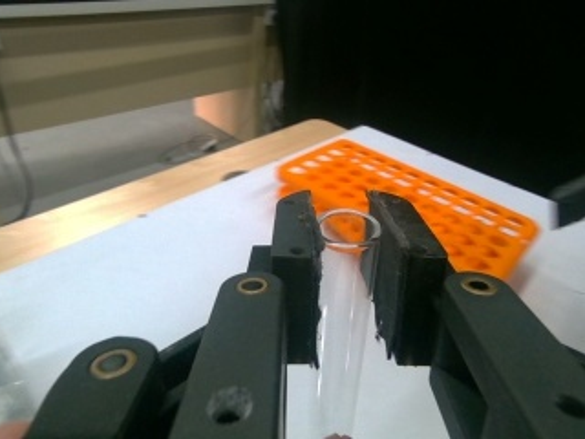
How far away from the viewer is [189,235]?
1.322ft

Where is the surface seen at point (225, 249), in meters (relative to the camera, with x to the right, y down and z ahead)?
(-0.065, 0.029, 0.389)

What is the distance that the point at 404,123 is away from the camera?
4.332ft

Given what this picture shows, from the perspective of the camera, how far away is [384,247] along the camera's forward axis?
9.1cm

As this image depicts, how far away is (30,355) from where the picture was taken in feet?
0.93

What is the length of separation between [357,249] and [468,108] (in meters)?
1.18

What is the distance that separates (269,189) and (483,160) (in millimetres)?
882

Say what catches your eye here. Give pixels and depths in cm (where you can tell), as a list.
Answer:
- clear glass test tube (344, 310)
- orange rack (452, 207): 38.5 cm

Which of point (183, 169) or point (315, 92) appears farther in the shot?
point (315, 92)

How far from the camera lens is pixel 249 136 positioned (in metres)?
2.01

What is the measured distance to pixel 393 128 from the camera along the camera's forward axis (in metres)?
1.36

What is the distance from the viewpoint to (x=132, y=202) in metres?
0.48

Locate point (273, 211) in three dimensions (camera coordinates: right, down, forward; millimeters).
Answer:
(-21, -9, 445)

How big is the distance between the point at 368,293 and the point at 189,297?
0.27 meters

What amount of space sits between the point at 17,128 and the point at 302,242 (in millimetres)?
1580

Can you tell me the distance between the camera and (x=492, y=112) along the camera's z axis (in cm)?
106.9

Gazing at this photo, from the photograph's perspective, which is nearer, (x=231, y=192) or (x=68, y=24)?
(x=231, y=192)

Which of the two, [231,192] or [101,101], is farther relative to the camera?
[101,101]
